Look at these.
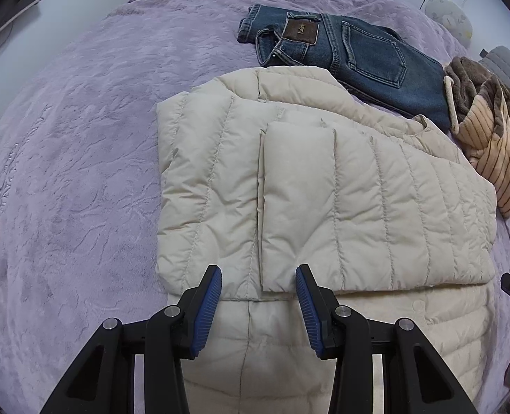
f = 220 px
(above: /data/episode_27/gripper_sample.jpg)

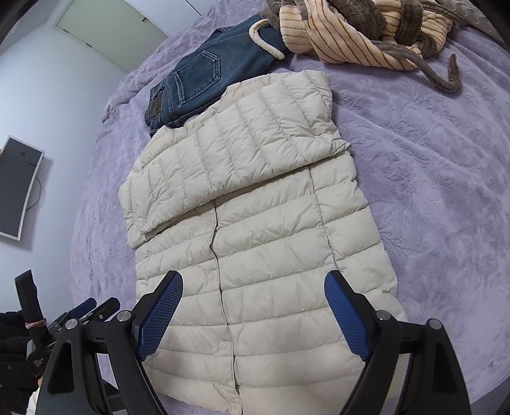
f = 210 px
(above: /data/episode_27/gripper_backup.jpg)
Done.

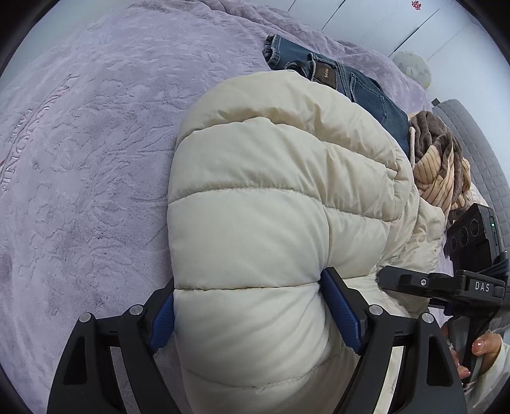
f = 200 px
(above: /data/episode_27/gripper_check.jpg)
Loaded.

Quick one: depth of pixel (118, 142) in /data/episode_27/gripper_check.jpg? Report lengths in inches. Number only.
5.5
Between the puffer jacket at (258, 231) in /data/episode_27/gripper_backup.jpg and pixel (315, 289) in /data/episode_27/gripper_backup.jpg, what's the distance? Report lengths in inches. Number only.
3.6
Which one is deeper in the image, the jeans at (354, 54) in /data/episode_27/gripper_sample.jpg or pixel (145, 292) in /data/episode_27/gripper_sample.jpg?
jeans at (354, 54) in /data/episode_27/gripper_sample.jpg
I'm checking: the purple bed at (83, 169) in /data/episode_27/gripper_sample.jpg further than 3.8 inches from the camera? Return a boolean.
true
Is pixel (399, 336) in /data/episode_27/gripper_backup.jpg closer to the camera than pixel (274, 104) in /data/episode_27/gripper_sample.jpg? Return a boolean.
true
